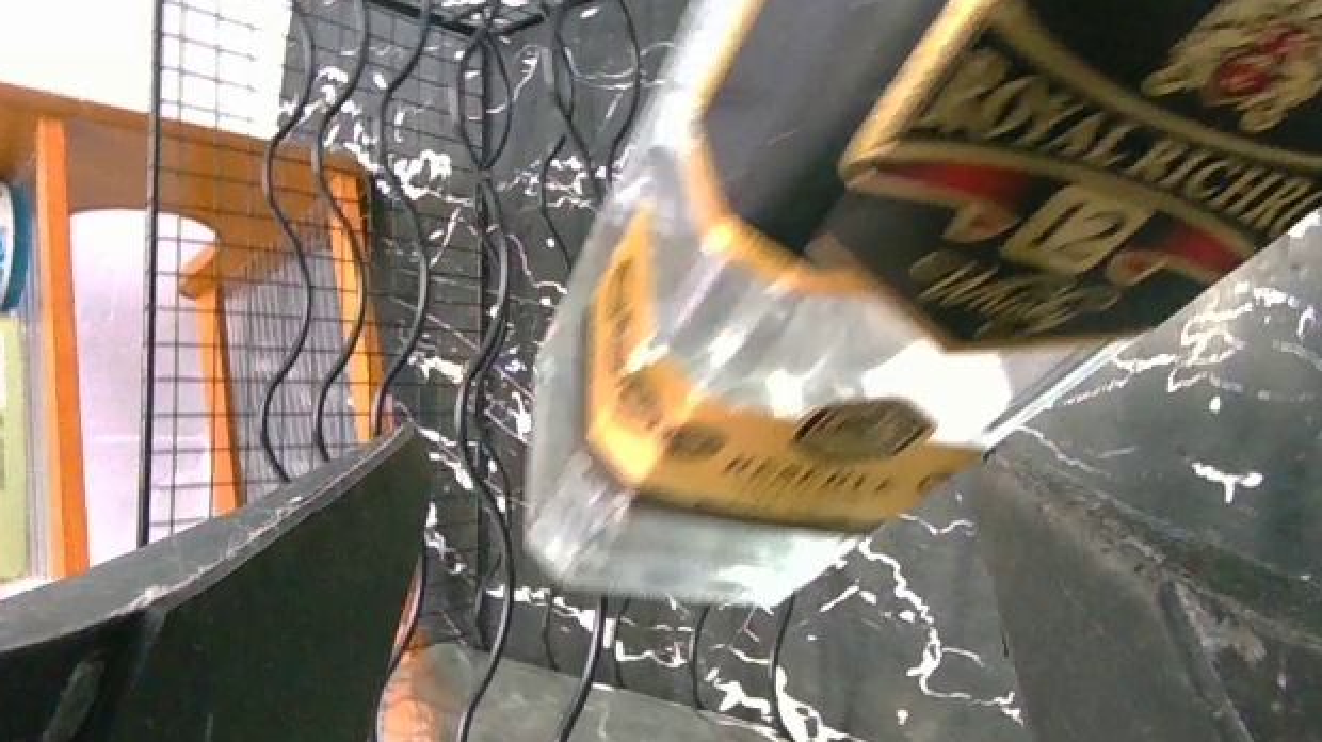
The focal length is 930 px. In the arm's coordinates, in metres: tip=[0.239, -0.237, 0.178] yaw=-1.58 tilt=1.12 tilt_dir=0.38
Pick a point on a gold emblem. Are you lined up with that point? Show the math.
Gold emblem: pixel (1280, 37)
Going straight down, the gripper lands at: (693, 455)
Error right in the image ≈ 0.088 m
Error up in the image ≈ 0.036 m
Image right, in the arm's axes = (cos(yaw), sin(yaw)) = (cos(-1.58), sin(-1.58)) = (-0.009, -1.000)
Image up, in the arm's axes = (-sin(yaw), cos(yaw)) = (1.000, -0.009)
Move = error right · image right + error up · image up = 0.088 · (-0.009, -1.000) + 0.036 · (1.000, -0.009) = (0.035, -0.088) m
New position = tip + move = (0.239, -0.237) + (0.035, -0.088) = (0.274, -0.325) m
Distance to move = √(0.035² + (-0.088)²) = 0.095 m
Lined up (within 0.02 m)? 0.095 ≥ 0.02, so no
